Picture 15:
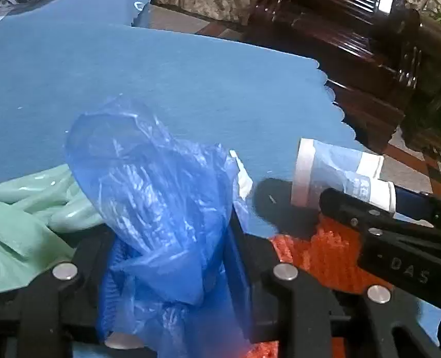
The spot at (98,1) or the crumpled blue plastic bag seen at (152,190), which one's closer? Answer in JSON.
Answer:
{"estimate": "crumpled blue plastic bag seen at (152,190)"}
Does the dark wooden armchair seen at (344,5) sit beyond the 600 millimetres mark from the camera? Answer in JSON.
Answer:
{"estimate": true}
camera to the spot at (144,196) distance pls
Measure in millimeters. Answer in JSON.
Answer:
{"estimate_mm": 94}
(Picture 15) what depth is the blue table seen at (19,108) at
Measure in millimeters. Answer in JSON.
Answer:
{"estimate_mm": 252}
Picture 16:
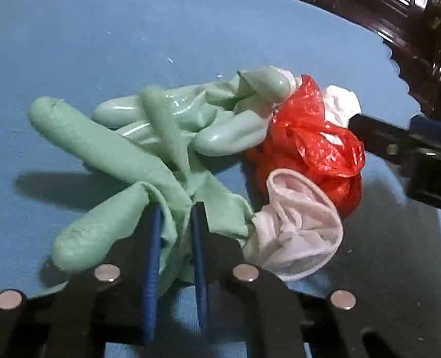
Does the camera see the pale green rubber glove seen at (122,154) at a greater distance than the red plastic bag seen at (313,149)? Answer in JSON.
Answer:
{"estimate": false}
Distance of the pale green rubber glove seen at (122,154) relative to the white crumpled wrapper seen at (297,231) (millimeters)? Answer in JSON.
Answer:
{"estimate_mm": 79}
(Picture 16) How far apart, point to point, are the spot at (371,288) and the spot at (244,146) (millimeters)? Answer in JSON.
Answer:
{"estimate_mm": 112}
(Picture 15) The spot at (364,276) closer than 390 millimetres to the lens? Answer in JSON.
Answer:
{"estimate": true}
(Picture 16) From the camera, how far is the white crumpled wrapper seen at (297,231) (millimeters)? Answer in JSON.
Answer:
{"estimate_mm": 132}
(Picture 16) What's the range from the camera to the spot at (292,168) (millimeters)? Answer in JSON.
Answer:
{"estimate_mm": 154}
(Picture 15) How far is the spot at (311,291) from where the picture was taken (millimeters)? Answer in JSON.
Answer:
{"estimate_mm": 70}
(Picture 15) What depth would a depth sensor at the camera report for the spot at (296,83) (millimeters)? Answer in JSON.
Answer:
{"estimate_mm": 407}
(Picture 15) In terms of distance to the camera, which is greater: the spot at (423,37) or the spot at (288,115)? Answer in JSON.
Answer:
{"estimate": "spot at (423,37)"}
